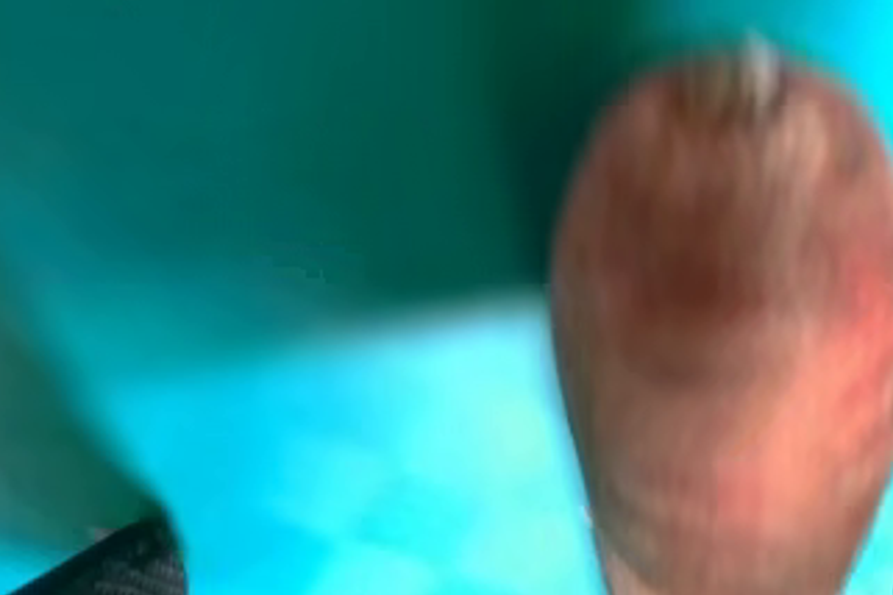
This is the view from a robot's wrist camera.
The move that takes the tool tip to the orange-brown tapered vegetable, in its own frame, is 16 millimeters right, 40 millimeters up and 7 millimeters back.
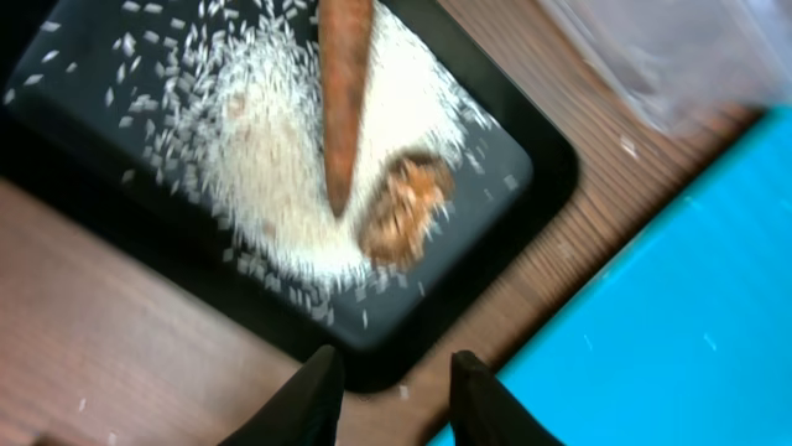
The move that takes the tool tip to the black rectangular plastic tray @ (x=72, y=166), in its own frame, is 173 millimeters left, 6 millimeters up and 133 millimeters forward.
